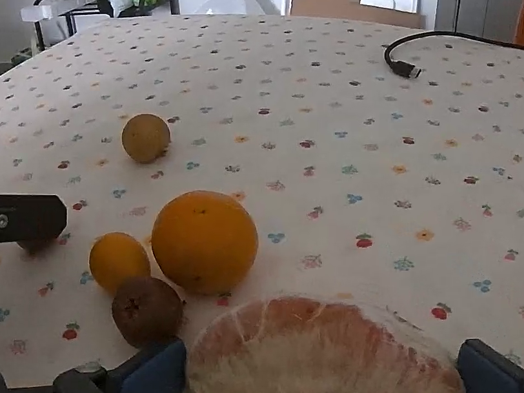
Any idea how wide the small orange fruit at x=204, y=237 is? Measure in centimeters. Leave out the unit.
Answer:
3.9
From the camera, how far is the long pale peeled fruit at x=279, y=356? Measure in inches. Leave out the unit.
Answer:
5.4
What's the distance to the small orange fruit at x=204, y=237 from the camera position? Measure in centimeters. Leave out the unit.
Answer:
16.1
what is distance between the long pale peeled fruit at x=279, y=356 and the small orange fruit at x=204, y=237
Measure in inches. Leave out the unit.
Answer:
2.0
